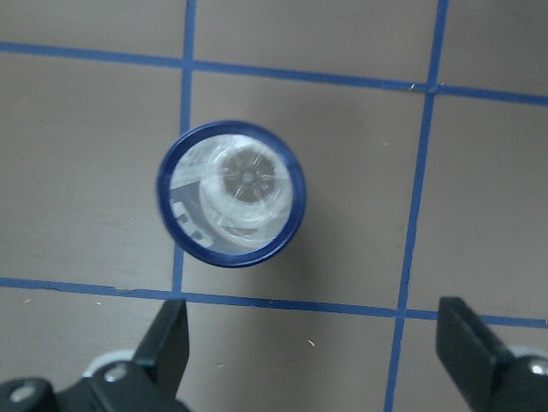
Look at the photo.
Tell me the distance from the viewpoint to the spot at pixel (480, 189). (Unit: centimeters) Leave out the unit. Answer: 43.0
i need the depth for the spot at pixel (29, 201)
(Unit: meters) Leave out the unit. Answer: 0.424
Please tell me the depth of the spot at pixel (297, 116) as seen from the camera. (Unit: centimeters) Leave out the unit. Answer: 41.8
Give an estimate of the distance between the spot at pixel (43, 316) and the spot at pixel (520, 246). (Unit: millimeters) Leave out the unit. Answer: 512
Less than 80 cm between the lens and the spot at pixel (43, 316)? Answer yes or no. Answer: yes
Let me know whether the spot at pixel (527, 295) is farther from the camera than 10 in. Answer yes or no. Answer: yes
